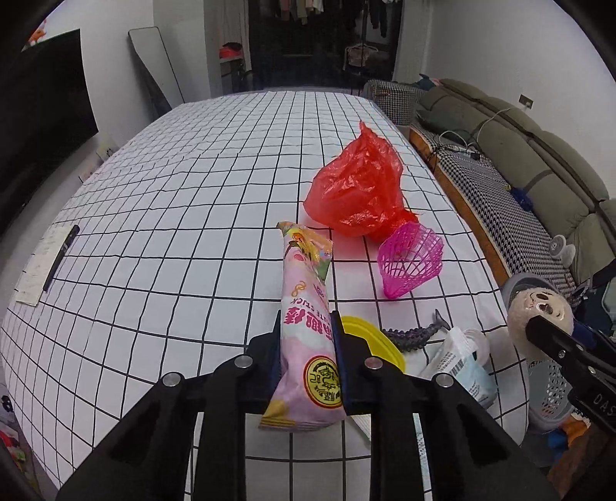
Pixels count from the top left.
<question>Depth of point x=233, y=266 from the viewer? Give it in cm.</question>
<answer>Approximately 23.6 centimeters</answer>
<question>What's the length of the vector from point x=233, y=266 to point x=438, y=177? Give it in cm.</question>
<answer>Approximately 131.4 centimeters</answer>
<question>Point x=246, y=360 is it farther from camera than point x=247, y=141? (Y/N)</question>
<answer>N</answer>
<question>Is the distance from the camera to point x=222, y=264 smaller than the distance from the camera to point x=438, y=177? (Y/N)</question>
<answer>Y</answer>
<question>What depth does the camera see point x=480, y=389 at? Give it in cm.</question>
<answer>Approximately 13.1 centimeters</answer>
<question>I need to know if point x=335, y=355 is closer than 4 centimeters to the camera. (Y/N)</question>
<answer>N</answer>
